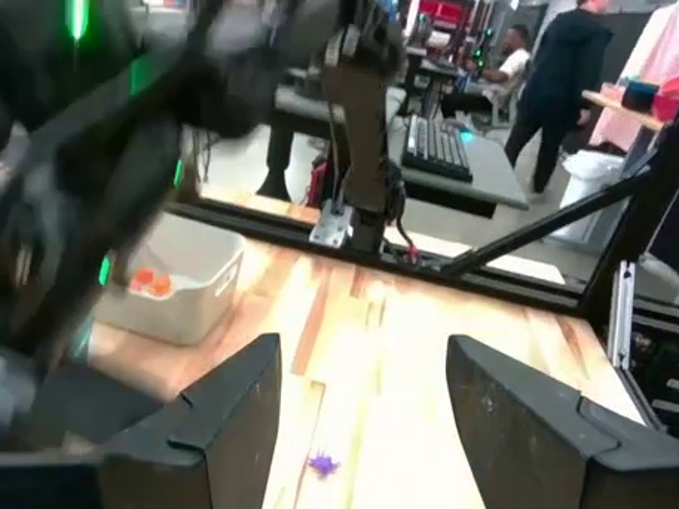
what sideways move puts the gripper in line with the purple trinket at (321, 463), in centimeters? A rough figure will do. 1 cm to the left
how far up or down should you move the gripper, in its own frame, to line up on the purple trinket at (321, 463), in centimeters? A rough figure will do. 24 cm down
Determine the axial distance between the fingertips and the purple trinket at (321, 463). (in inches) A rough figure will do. 9 in
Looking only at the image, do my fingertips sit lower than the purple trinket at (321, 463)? no
